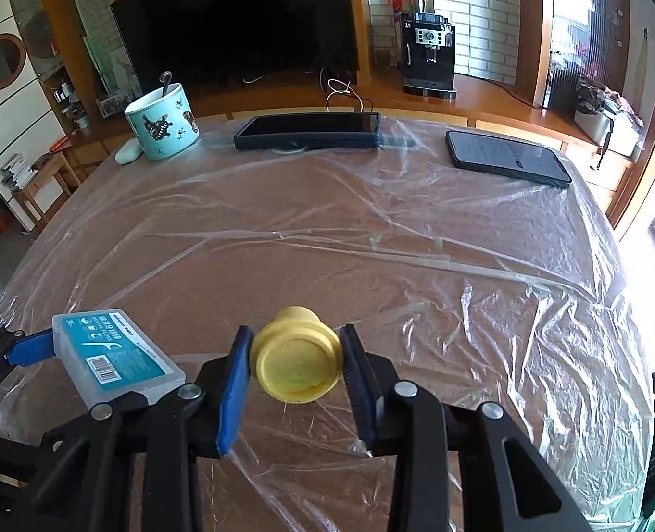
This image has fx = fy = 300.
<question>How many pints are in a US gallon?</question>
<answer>Eight pints</answer>
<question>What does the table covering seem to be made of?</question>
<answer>Clear plastic sheeting</answer>
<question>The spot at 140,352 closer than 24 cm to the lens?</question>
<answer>yep</answer>
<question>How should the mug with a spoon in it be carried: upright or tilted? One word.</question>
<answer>Upright</answer>
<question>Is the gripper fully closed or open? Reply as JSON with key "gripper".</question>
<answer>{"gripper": "open"}</answer>
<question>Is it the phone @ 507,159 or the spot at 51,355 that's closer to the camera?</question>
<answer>the spot at 51,355</answer>
